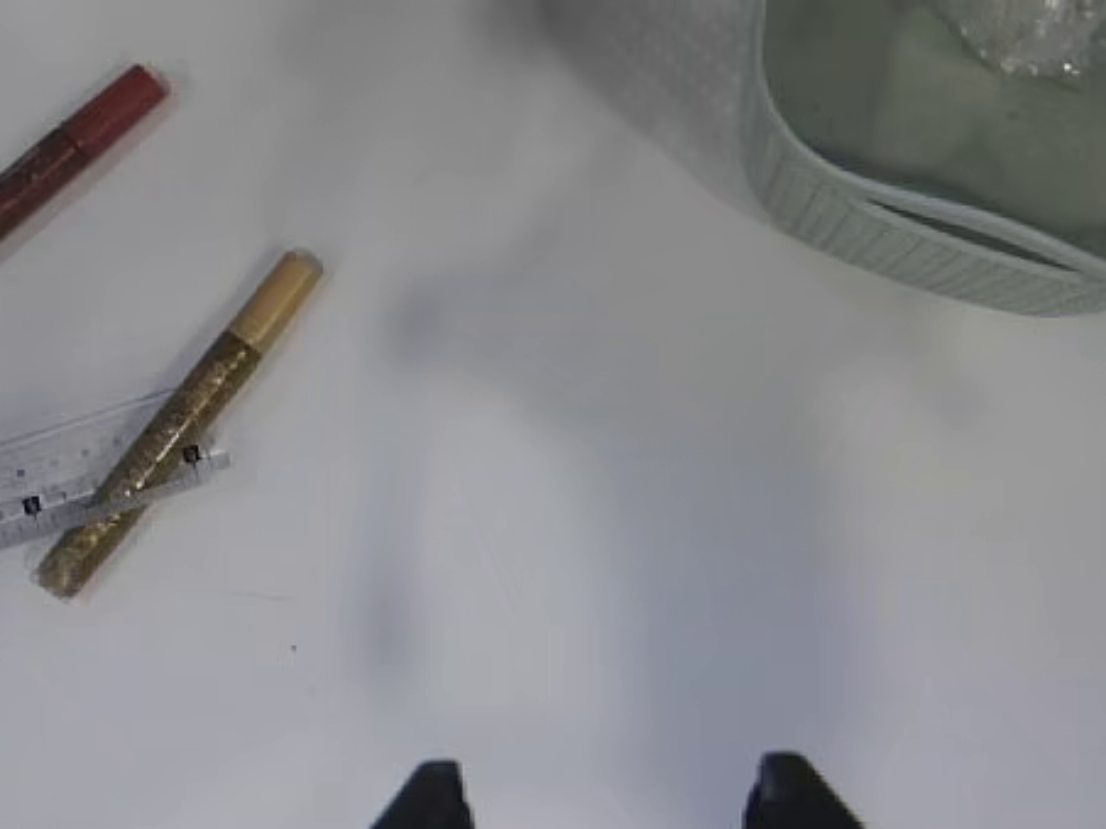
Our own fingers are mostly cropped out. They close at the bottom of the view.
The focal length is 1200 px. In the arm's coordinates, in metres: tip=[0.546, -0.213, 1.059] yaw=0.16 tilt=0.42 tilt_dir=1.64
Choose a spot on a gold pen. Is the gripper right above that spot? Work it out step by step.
Gold pen: at (182, 416)
Going straight down, the gripper lands at: (555, 615)
Error right in the picture ~ -0.116 m
Error up in the picture ~ 0.063 m
Picture right, in the arm's axes = (cos(yaw), sin(yaw)) = (cos(0.16), sin(0.16)) = (0.987, 0.159)
Picture up, in the arm's axes = (-sin(yaw), cos(yaw)) = (-0.159, 0.987)
Move = error right * picture right + error up * picture up = -0.116 * (0.987, 0.159) + 0.063 * (-0.159, 0.987) = (-0.125, 0.044) m
Target = tip + move = (0.546, -0.213) + (-0.125, 0.044) = (0.421, -0.169) m
Distance to move = sqrt((-0.125)**2 + 0.044**2) = 0.133 m
Lined up (within 0.02 m)? 0.133 >= 0.02, so no
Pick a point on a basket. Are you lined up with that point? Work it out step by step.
Basket: at (999, 231)
Going straight down, the gripper lands at: (555, 615)
Error right in the picture ~ 0.112 m
Error up in the picture ~ 0.103 m
Picture right, in the arm's axes = (cos(yaw), sin(yaw)) = (cos(0.16), sin(0.16)) = (0.987, 0.159)
Picture up, in the arm's axes = (-sin(yaw), cos(yaw)) = (-0.159, 0.987)
Move = error right * picture right + error up * picture up = 0.112 * (0.987, 0.159) + 0.103 * (-0.159, 0.987) = (0.094, 0.119) m
Target = tip + move = (0.546, -0.213) + (0.094, 0.119) = (0.640, -0.094) m
Distance to move = sqrt(0.094**2 + 0.119**2) = 0.152 m
Lined up (within 0.02 m)? 0.152 >= 0.02, so no
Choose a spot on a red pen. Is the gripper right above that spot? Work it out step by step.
Red pen: at (1, 211)
Going straight down, the gripper lands at: (555, 615)
Error right in the picture ~ -0.174 m
Error up in the picture ~ 0.129 m
Picture right, in the arm's axes = (cos(yaw), sin(yaw)) = (cos(0.16), sin(0.16)) = (0.987, 0.159)
Picture up, in the arm's axes = (-sin(yaw), cos(yaw)) = (-0.159, 0.987)
Move = error right * picture right + error up * picture up = -0.174 * (0.987, 0.159) + 0.129 * (-0.159, 0.987) = (-0.192, 0.100) m
Target = tip + move = (0.546, -0.213) + (-0.192, 0.100) = (0.354, -0.113) m
Distance to move = sqrt((-0.192)**2 + 0.100**2) = 0.216 m
Lined up (within 0.02 m)? 0.216 >= 0.02, so no
